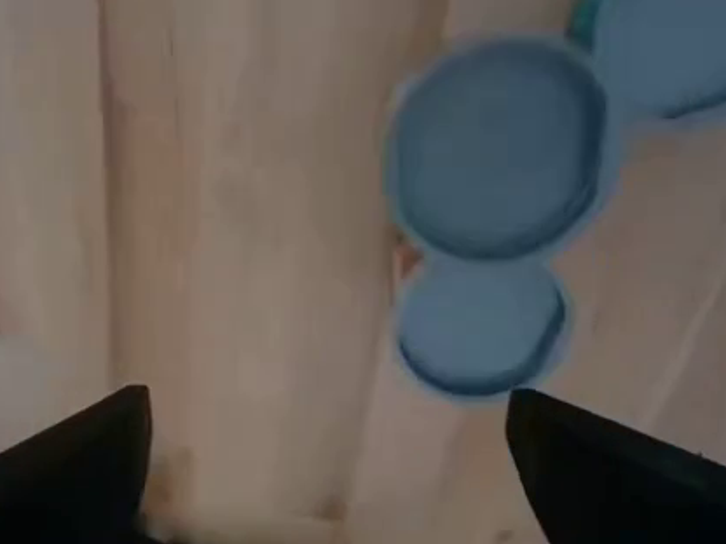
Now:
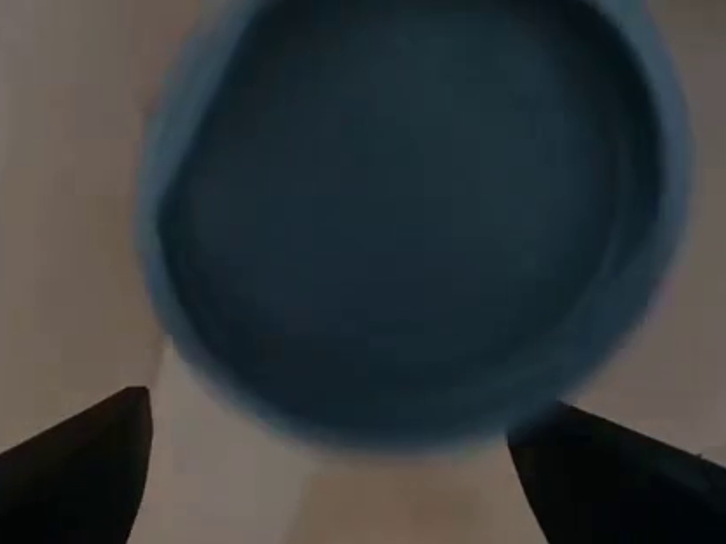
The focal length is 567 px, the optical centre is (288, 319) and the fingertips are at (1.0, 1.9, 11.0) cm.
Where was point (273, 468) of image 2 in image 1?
[435, 423]
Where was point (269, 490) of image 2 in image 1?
[438, 436]
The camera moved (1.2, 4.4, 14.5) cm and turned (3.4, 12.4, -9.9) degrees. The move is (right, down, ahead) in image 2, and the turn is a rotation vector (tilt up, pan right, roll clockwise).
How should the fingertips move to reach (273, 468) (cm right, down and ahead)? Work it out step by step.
Same point in image 1: (435, 423)
Lens distortion: too large to triangulate
Depth: about 15.8 cm
Right of the camera = (x - centre x) * depth / focal length = (273 - 288) * 15.8 / 567 = -0.4 cm
Down from the camera = (y - centre y) * depth / focal length = (468 - 319) * 15.8 / 567 = 4.2 cm
Offset = (right, down, depth) - fingertips = (-0.4, 4.2, 15.8) - (1.0, 1.9, 11.0) = (-1.4, 2.3, 4.8) cm
Between the fingers? no
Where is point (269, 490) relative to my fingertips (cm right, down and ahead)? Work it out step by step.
Same point in image 1: (438, 436)
Lens distortion: too large to triangulate
Depth: about 16.1 cm
Right of the camera = (x - centre x) * depth / focal length = (269 - 288) * 16.1 / 567 = -0.5 cm
Down from the camera = (y - centre y) * depth / focal length = (490 - 319) * 16.1 / 567 = 4.9 cm
Offset = (right, down, depth) - fingertips = (-0.5, 4.9, 16.1) - (1.0, 1.9, 11.0) = (-1.5, 3.0, 5.1) cm
Between the fingers? no
